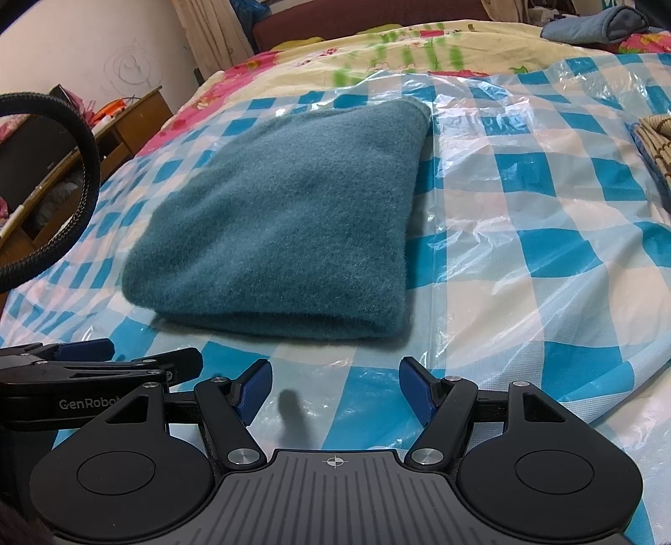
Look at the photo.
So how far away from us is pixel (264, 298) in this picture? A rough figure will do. Close to 18 cm.
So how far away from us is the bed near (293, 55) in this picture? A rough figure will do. Close to 96 cm.
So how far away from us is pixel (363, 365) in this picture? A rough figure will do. Close to 17 cm.
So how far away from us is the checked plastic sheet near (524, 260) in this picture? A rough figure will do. Close to 18 cm.
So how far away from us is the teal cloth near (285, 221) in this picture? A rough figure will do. Close to 19 cm.
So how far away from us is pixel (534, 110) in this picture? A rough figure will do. Close to 29 cm.
